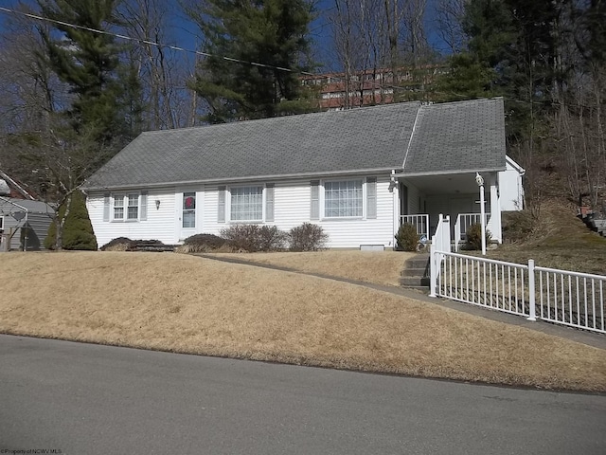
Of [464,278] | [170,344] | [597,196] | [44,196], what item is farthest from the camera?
[44,196]

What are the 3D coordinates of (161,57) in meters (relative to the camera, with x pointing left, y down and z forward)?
(10.80, -12.96, 40.25)

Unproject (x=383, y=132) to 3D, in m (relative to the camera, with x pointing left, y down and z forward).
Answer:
(-3.17, -3.72, 20.64)

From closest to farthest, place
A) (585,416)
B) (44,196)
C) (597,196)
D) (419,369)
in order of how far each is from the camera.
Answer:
1. (585,416)
2. (419,369)
3. (597,196)
4. (44,196)

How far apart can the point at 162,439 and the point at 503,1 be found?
3206cm

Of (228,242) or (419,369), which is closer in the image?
(419,369)

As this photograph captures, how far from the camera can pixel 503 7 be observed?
30.2 m

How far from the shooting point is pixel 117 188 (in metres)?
22.0

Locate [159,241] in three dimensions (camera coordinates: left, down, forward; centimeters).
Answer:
(566, 54, 2081)

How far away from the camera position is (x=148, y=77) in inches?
1577

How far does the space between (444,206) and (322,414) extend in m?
17.7

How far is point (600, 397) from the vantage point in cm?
604

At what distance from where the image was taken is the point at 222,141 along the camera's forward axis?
77.5 feet

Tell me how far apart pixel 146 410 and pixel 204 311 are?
4.63m

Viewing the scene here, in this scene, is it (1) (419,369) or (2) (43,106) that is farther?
(2) (43,106)

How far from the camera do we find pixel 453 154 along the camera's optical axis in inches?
705

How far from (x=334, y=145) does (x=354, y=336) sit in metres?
13.1

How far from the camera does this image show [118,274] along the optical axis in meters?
12.6

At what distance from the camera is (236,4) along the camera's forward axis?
106 ft

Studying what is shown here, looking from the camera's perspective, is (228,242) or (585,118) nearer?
(228,242)

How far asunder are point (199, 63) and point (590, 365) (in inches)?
1345

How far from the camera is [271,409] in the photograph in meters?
5.48

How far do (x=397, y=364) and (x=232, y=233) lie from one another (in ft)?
39.1
